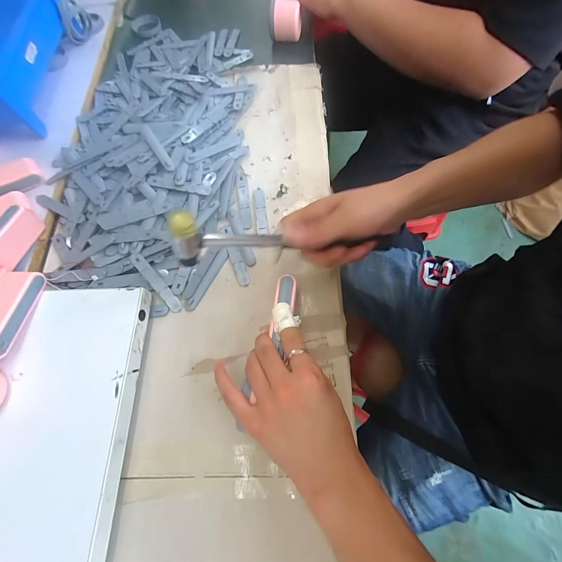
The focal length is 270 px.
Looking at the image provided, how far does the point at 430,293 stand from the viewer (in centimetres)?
45.5

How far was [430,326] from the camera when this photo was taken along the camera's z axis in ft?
1.443

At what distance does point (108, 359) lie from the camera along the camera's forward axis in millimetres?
299

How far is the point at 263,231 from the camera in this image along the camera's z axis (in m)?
0.382

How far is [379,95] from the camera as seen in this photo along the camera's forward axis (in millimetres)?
652

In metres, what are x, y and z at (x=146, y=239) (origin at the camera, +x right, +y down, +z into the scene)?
(-0.179, -0.055, 0.361)

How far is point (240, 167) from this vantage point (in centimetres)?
42.2

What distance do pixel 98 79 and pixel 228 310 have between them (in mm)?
516

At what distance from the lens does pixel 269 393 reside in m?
0.226

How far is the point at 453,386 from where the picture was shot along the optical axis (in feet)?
1.225

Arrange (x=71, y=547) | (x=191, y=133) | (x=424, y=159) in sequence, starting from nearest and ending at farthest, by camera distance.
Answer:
(x=71, y=547)
(x=191, y=133)
(x=424, y=159)

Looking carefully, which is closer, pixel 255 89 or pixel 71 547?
pixel 71 547

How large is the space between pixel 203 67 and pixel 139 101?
0.141 metres

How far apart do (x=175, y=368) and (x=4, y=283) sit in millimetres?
228

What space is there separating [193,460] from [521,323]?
1.210ft

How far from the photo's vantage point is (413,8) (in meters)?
0.440

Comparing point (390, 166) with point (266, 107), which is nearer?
point (266, 107)

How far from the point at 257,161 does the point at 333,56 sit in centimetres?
38.4

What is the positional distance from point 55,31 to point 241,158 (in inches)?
17.98

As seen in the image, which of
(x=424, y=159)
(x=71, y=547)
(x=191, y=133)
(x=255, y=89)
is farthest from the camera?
(x=424, y=159)

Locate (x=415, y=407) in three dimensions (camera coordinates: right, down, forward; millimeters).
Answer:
(216, 202, 436)

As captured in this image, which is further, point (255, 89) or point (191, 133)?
point (255, 89)

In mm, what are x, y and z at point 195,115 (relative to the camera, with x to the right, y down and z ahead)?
(-140, -271, 445)
